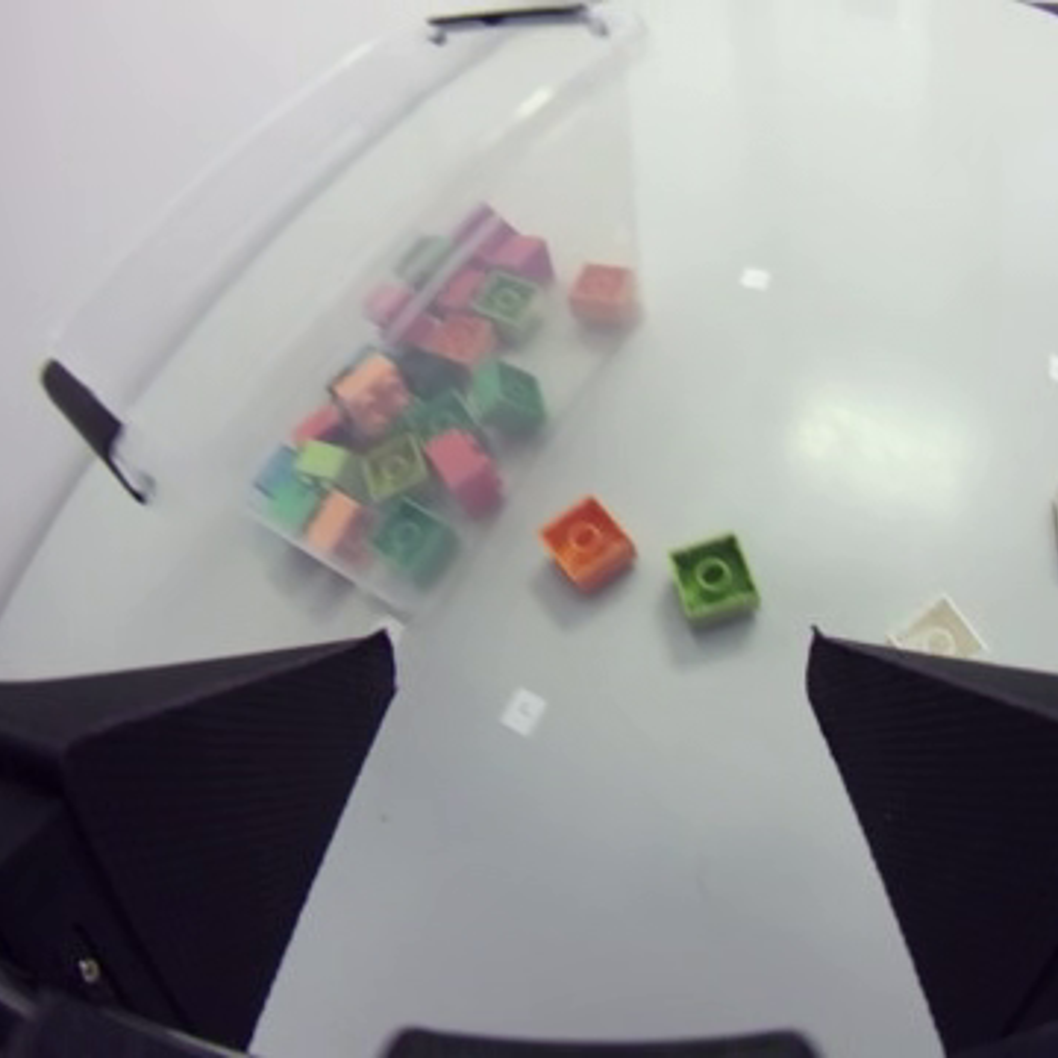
What's the grasp width for the orange brick @ x=586, y=542, in mm? A rough figure will do. -> 35 millimeters
